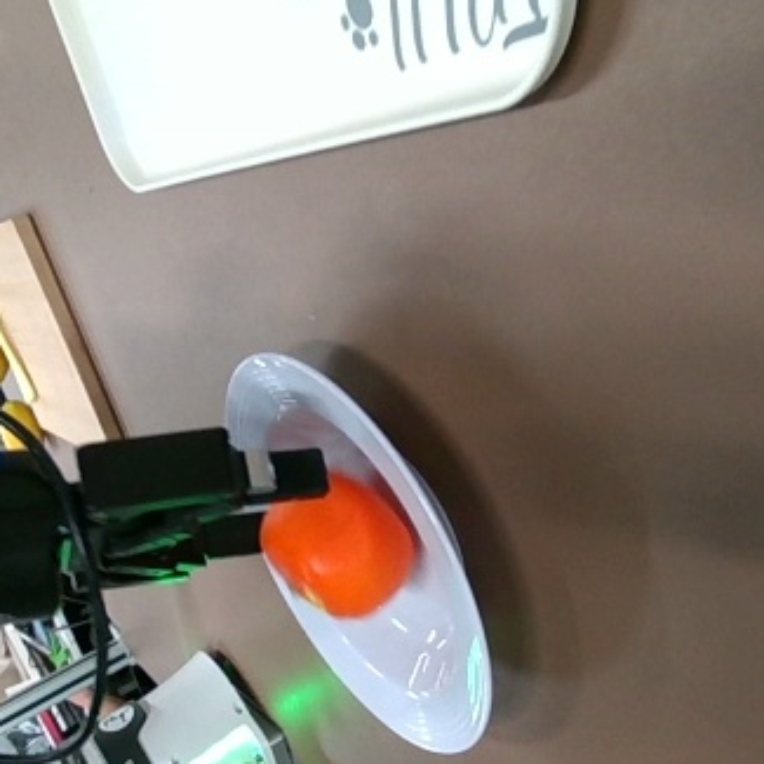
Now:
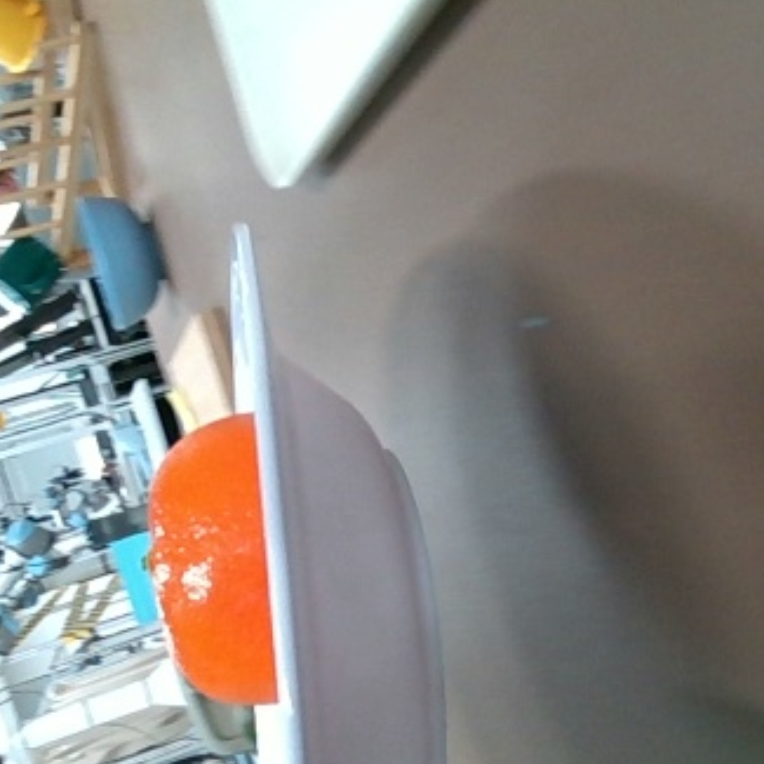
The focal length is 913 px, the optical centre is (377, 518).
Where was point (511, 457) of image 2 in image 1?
hidden
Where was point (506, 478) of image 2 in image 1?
hidden
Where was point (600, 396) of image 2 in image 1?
[351, 358]
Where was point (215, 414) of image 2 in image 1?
[26, 299]
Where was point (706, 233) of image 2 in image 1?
[393, 307]
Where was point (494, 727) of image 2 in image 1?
hidden
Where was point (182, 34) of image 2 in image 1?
[1, 7]
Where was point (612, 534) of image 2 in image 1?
hidden
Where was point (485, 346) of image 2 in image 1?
[286, 318]
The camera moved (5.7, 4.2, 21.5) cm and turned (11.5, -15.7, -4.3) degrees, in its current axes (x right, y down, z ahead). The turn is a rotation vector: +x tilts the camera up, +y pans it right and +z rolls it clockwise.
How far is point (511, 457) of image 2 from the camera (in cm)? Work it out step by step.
In image 1: hidden, so can't triangulate
Estimated depth: about 26.4 cm
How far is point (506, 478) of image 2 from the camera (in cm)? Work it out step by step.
In image 1: hidden, so can't triangulate
Estimated depth: about 27.0 cm
